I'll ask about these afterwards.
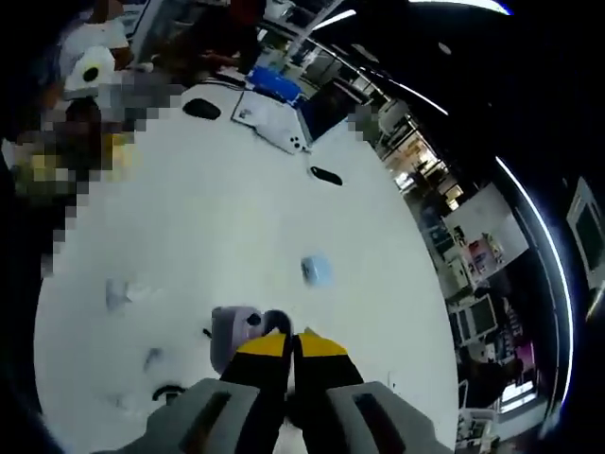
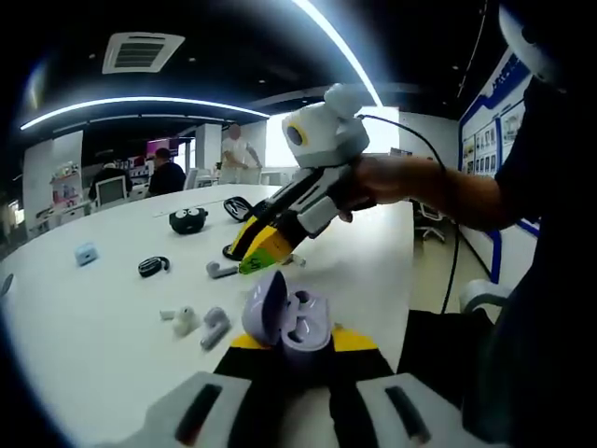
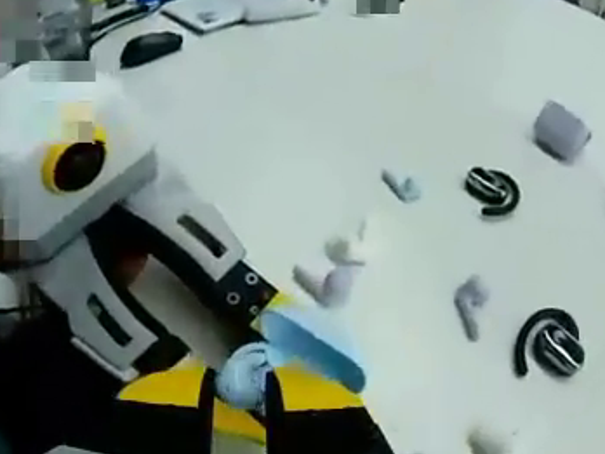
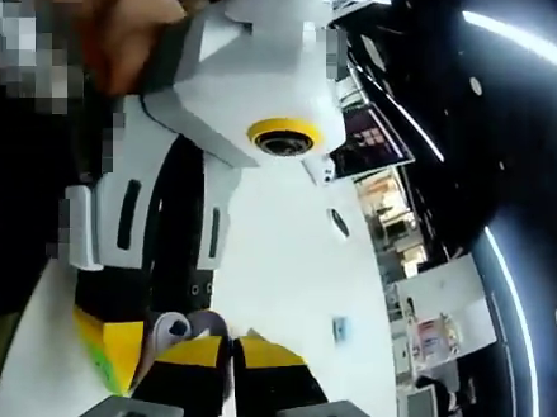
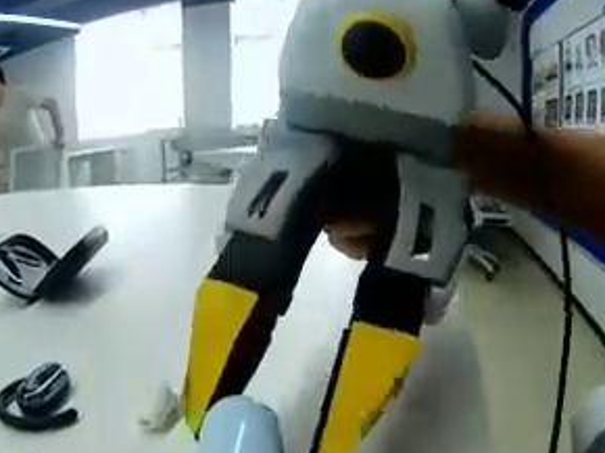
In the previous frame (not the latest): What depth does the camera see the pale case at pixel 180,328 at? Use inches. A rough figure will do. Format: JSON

{"estimate_in": 4}

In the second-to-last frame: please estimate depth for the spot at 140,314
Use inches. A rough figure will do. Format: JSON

{"estimate_in": 4}

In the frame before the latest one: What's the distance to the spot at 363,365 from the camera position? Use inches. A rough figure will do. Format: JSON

{"estimate_in": 19}

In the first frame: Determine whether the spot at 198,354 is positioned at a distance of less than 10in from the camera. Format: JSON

{"estimate": true}

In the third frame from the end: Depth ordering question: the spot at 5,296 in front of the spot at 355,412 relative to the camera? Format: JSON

{"estimate": false}

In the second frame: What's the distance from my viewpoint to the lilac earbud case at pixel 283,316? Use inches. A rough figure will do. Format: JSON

{"estimate_in": 3}

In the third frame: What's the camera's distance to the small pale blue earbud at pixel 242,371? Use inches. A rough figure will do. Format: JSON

{"estimate_in": 5}

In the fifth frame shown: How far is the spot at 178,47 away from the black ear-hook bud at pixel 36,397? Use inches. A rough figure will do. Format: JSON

{"estimate_in": 204}

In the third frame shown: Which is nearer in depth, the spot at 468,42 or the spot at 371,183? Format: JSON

{"estimate": "spot at 371,183"}

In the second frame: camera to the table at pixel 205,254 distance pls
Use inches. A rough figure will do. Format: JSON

{"estimate_in": 9}

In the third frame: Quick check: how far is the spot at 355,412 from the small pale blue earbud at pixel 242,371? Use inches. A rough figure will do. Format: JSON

{"estimate_in": 2}

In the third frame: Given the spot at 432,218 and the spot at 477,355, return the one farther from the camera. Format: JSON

{"estimate": "spot at 432,218"}

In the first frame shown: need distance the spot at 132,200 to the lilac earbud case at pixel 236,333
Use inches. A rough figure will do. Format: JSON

{"estimate_in": 10}

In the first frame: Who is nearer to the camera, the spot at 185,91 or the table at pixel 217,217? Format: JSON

{"estimate": "table at pixel 217,217"}

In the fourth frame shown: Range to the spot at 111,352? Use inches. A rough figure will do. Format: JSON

{"estimate_in": 3}

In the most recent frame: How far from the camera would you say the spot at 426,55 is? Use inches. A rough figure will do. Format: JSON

{"estimate_in": 6}

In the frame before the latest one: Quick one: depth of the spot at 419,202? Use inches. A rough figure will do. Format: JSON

{"estimate_in": 203}

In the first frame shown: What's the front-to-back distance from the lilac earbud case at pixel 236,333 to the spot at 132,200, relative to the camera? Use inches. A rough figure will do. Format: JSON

{"estimate_in": 4}

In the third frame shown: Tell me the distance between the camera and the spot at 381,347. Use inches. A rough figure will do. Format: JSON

{"estimate_in": 7}

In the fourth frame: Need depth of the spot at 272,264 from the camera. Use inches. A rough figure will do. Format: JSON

{"estimate_in": 11}

